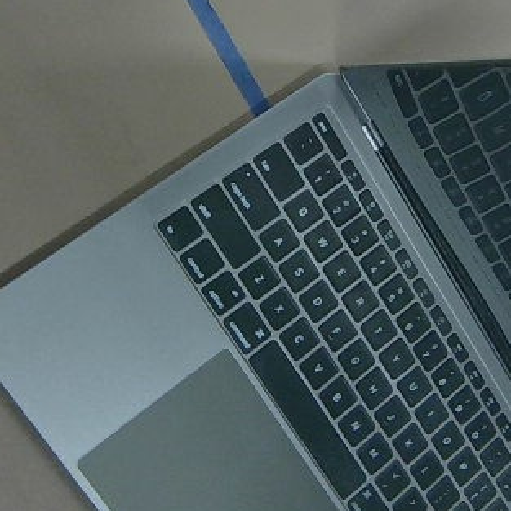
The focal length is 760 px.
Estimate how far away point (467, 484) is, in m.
0.424
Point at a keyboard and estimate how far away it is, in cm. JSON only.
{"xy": [289, 247], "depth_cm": 38.5}
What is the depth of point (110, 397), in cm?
35.7
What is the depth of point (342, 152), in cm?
39.4
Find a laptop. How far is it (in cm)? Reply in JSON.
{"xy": [387, 315], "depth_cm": 40.5}
